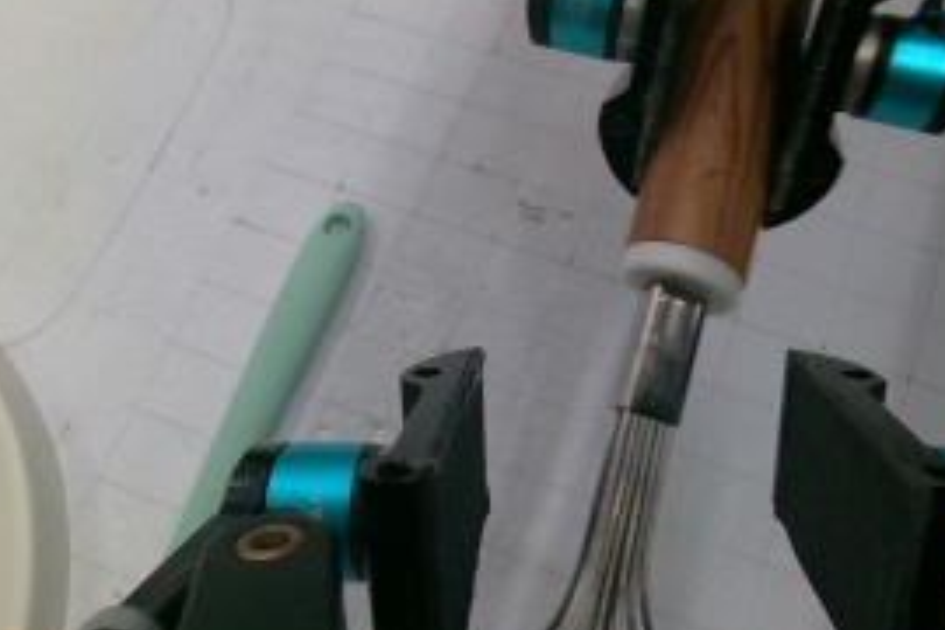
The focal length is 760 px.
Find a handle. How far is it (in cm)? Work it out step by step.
Position in the image: (701, 197)
Edge pixels: (670, 109), (772, 134)
Span in pixels = √((772 − 670)² + (134 − 109)²) = 105 px
Actual span ≈ 1.6 cm
Depth = focal length × actual span ÷ span in pixels = 760 × 1.6 ÷ 105 = 11.6 cm
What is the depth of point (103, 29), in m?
0.236
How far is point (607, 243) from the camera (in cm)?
21.1
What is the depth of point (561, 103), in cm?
22.5
